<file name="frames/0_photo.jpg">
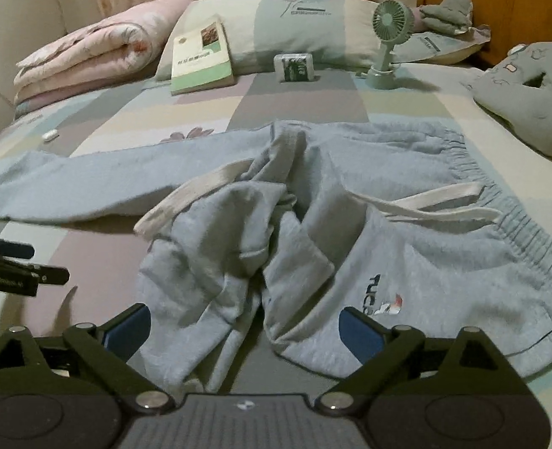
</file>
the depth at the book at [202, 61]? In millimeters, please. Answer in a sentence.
The book at [202, 61] sits about 739 millimetres away.
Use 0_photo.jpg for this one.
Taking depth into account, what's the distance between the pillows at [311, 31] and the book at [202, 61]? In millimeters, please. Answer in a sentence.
That's roughly 298 millimetres.
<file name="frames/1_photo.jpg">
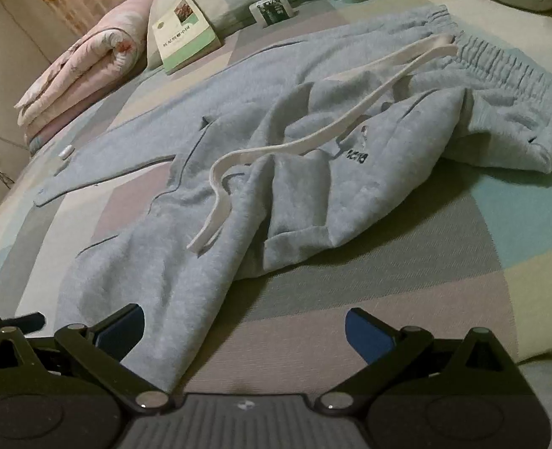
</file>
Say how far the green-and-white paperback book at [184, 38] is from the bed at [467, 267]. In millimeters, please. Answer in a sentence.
They're about 839 millimetres apart.
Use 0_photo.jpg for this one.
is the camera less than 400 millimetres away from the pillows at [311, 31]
No.
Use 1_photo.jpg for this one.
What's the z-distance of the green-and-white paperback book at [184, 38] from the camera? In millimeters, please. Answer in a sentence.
I'd say 712 millimetres.
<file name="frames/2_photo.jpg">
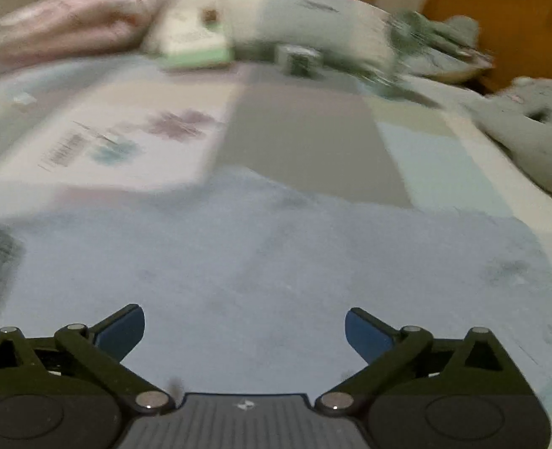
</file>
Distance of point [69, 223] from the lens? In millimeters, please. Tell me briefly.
About 264 millimetres from the camera.
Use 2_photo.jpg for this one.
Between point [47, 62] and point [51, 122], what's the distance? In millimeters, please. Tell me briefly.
Straight line: 751 millimetres.
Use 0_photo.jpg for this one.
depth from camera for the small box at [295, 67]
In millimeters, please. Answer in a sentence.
The camera is 655 millimetres from the small box at [295, 67].
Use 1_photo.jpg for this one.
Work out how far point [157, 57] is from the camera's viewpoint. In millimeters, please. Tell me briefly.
Estimated at 814 millimetres.
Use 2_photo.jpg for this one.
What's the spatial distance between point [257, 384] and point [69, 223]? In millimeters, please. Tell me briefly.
roughly 237 millimetres
